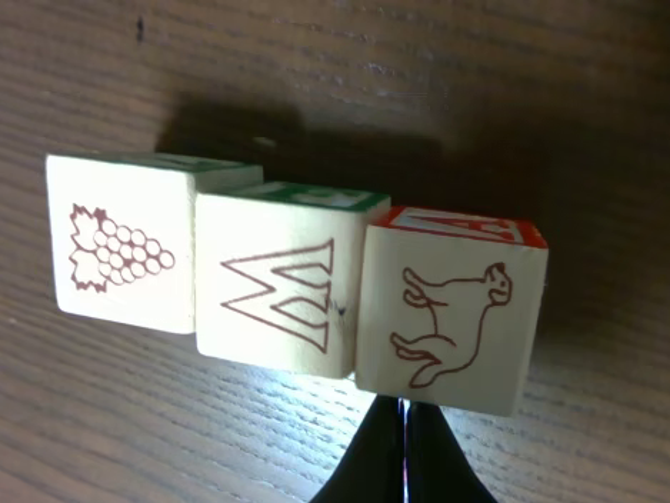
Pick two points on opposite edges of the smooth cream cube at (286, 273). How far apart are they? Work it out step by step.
Real size ~ 2.9 cm
Edge pixels: (197, 259), (358, 286)
Size in the image = sqrt((358 - 197)**2 + (286 - 259)**2) = 163 px
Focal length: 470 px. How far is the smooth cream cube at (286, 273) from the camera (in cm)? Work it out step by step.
Depth = focal length * real size / size in the image = 470 * 2.9 / 163 = 8.4 cm
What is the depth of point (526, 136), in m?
0.096
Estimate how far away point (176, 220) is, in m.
0.081
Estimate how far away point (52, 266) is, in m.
0.124
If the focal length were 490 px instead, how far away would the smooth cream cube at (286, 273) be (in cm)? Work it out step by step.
Depth = focal length * real size / size in the image = 490 * 2.9 / 163 = 8.7 cm
